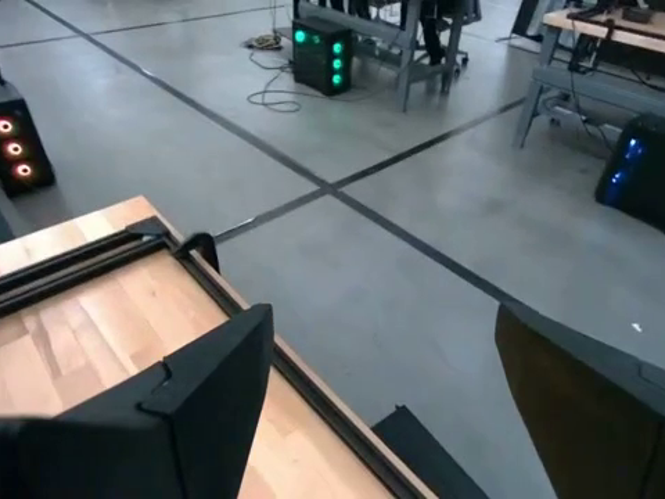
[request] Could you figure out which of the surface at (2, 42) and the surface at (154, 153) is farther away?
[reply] surface at (2, 42)
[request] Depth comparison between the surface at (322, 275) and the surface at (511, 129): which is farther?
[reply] surface at (511, 129)
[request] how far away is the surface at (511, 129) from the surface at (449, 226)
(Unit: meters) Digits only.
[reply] 1.43
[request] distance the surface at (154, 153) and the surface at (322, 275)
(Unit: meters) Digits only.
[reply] 1.51
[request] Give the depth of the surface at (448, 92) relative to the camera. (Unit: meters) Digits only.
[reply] 3.82
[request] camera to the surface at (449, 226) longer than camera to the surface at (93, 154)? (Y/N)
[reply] N
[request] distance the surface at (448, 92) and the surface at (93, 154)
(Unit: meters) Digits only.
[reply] 2.78
